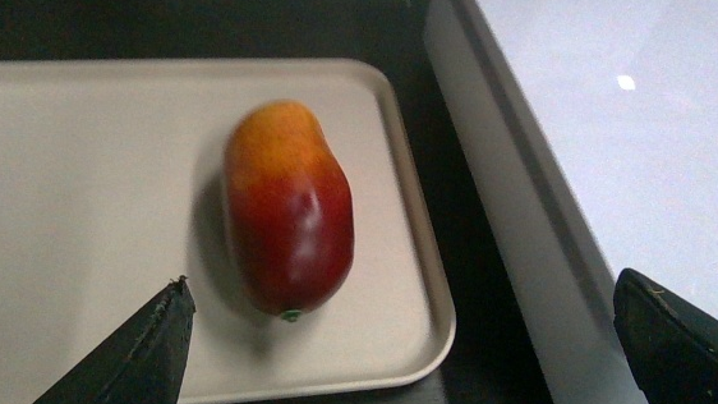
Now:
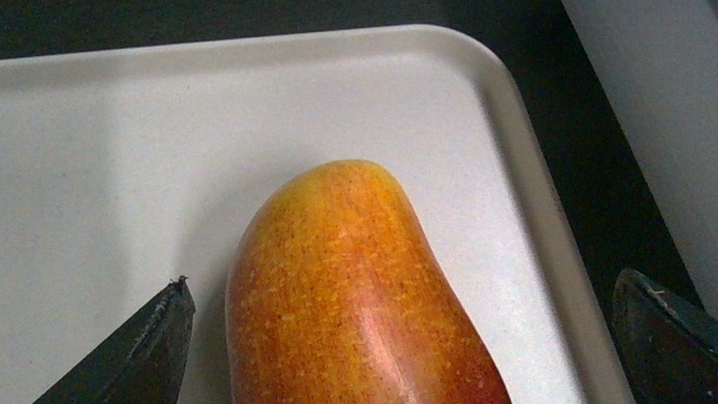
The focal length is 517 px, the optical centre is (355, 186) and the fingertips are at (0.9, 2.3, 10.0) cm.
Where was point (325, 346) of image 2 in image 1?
[271, 172]
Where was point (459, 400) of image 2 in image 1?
[330, 196]
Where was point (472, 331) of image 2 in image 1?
[342, 174]
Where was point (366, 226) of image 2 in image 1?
[296, 126]
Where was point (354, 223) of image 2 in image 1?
[290, 124]
